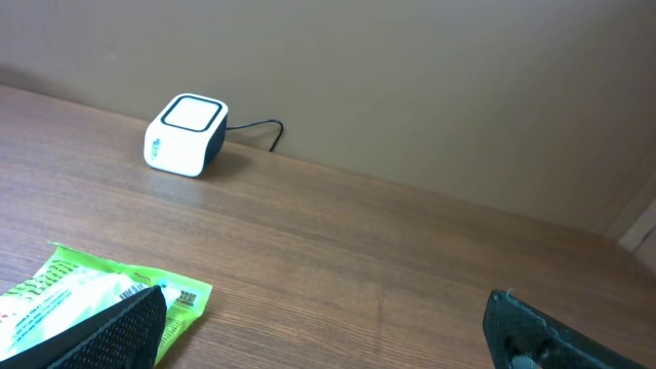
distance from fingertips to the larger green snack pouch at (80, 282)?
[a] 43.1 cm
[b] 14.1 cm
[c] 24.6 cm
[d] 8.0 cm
[c]
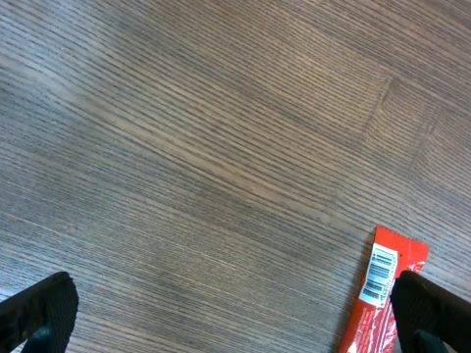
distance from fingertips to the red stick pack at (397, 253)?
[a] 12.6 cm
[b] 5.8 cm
[a]
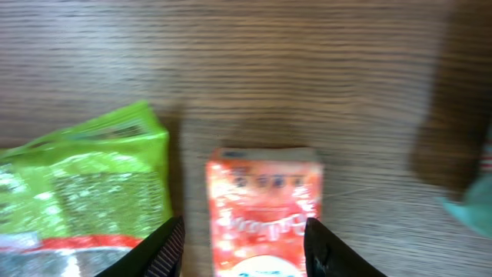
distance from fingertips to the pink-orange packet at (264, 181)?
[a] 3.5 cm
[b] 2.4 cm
[b]
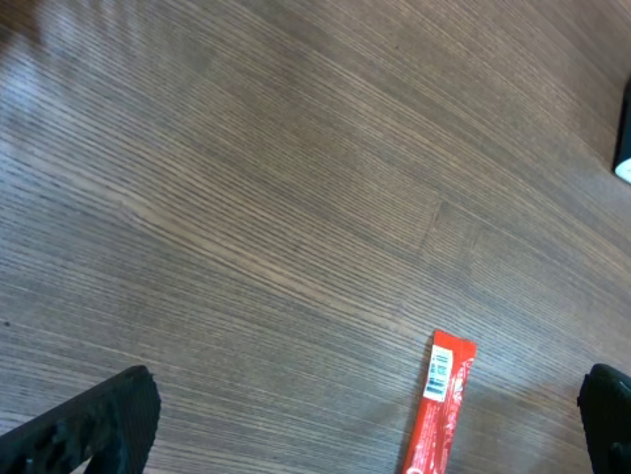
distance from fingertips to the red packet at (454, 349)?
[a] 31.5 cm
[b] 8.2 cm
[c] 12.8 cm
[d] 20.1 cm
[d]
